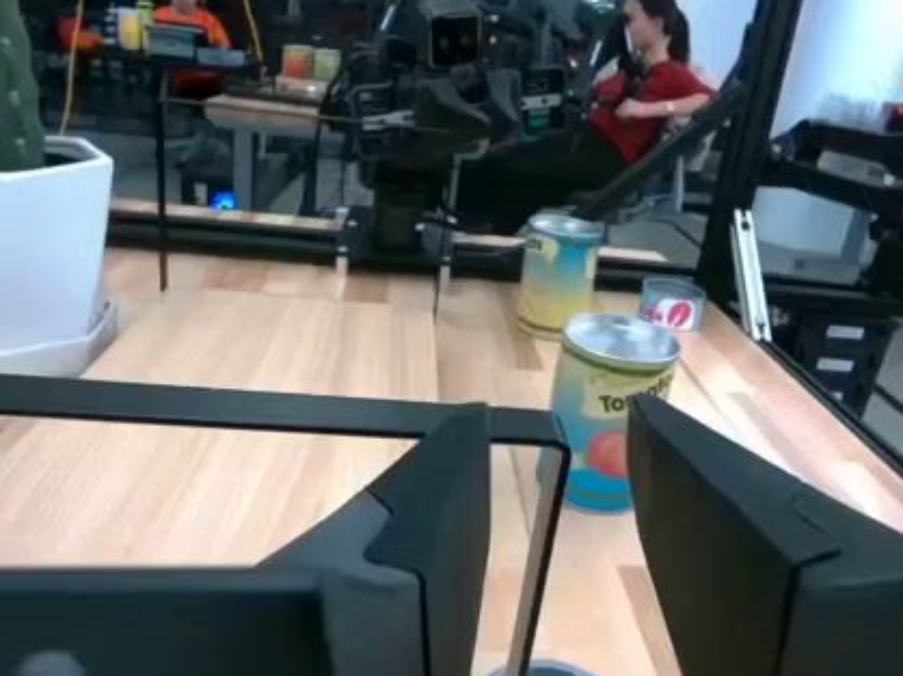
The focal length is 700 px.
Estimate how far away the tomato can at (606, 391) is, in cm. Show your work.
Real size ≈ 11.5 cm
Opposite edges: (574, 504), (629, 315)
Size in pixels = √((629 - 574)² + (504 - 315)²) = 197 px
Distance from the camera = focal length × real size / size in pixels = 700 × 11.5 / 197 = 40.9 cm
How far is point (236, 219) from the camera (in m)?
0.859
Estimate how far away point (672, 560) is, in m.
0.085
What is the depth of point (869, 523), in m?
0.066
